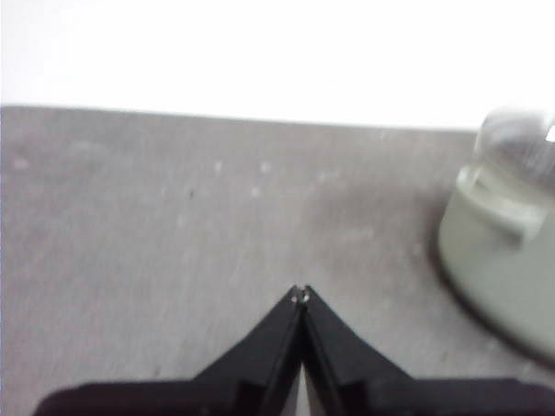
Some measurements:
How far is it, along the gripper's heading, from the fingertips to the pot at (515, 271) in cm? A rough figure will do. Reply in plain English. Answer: Around 16 cm to go.
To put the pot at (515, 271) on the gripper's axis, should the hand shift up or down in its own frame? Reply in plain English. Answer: Go down.
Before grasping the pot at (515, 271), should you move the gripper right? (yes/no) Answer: Yes
